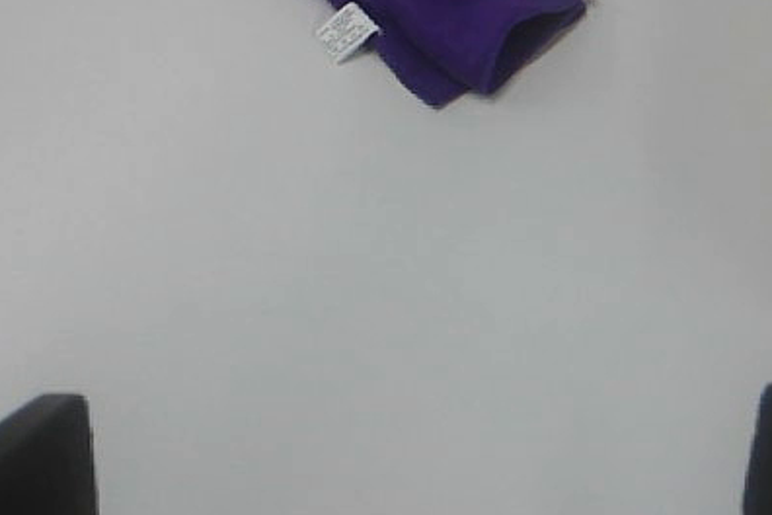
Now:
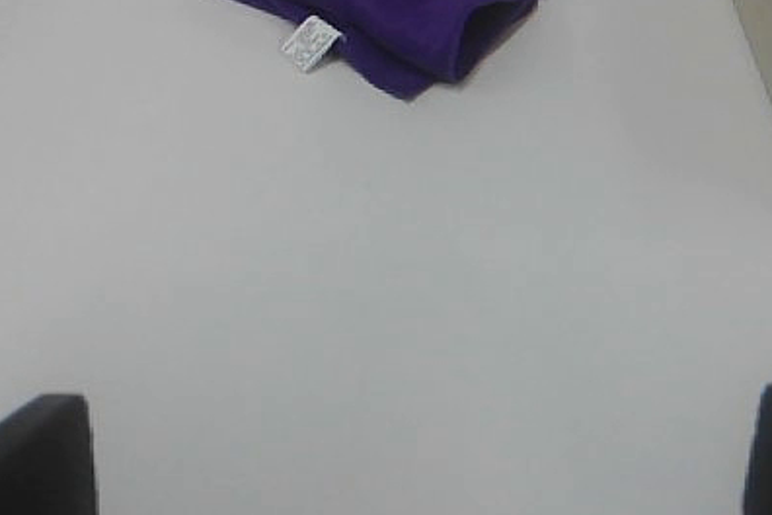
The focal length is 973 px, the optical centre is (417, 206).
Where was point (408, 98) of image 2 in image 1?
[439, 105]
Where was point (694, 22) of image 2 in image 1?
[748, 51]
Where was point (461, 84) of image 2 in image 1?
[494, 96]
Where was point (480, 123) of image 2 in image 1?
[507, 144]
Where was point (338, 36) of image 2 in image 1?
[375, 30]
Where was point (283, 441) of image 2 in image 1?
[266, 471]
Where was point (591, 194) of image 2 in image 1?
[608, 238]
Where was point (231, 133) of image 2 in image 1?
[253, 125]
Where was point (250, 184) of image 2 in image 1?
[266, 185]
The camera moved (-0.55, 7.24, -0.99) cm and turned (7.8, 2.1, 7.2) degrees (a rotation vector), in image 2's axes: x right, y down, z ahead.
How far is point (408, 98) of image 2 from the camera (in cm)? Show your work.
Match in image 1: (439, 105)
Lens distortion: small
Corrected for the turn = (439, 105) rotated by (-7.8, -2.1, -7.2) degrees = (399, 238)
Parallax in y = 238 - 98 = 140 px
Pixels from centre = 238 - 206 = 32 px
Depth = (focal length × move down - pixels from centre × move ahead) / parallax = (973 × 7.24 - 32 × (-0.99)) / 140 = (7044.52 - (-31.68)) / 140 = 7076.2 / 140 = 50.5 cm
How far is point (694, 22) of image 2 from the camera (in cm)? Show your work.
Match in image 1: (748, 51)
Lens distortion: small
Corrected for the turn = (748, 51) rotated by (-7.8, -2.1, -7.2) degrees = (691, 149)
Parallax in y = 149 - 22 = 127 px
Pixels from centre = 149 - 206 = -57 px
Depth = (focal length × move down - pixels from centre × move ahead) / parallax = (973 × 7.24 - (-57) × (-0.99)) / 127 = (7044.52 - 56.43) / 127 = 6988.09 / 127 = 55.0 cm
